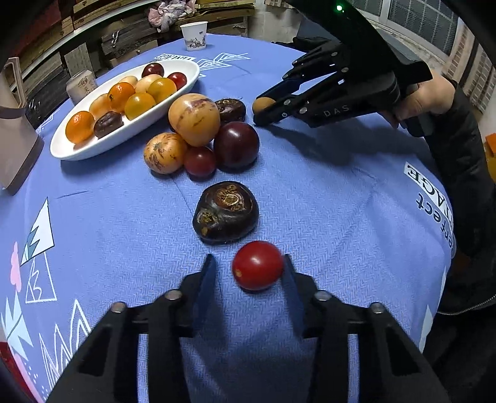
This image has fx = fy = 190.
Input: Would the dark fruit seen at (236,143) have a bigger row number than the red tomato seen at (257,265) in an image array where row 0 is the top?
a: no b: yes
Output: a
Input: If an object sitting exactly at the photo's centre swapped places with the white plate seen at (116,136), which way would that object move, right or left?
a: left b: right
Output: a
